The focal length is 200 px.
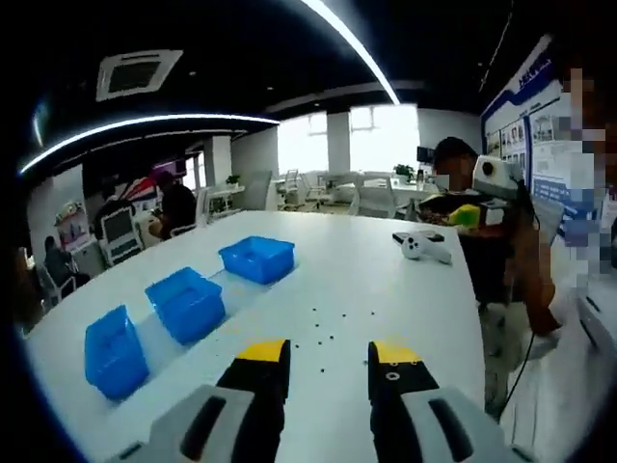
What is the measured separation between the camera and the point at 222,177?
5.046 m

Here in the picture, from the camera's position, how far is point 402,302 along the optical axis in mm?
334

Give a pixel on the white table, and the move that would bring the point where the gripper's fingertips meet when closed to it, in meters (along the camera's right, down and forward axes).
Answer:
(387, 289), offset (0.123, 0.024, 0.249)

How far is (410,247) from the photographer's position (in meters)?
0.491

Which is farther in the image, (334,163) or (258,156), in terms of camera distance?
(258,156)

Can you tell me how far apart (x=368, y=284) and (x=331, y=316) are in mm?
121

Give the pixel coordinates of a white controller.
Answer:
(425, 247)

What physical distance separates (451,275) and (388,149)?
4554 millimetres

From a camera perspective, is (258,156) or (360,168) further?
(258,156)

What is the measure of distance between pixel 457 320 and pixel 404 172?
313.4cm

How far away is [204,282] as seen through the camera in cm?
34.3

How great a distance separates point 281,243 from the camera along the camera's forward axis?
0.495m

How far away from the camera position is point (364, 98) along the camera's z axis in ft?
11.965

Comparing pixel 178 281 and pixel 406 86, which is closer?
pixel 178 281

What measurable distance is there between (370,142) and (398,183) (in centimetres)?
222.1

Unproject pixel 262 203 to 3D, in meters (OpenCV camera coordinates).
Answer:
(-0.469, -0.366, 1.468)

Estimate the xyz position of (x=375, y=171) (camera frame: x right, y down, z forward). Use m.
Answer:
(1.192, -1.869, 4.405)

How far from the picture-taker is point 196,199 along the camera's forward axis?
180.7 centimetres

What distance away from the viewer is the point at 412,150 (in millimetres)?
3880
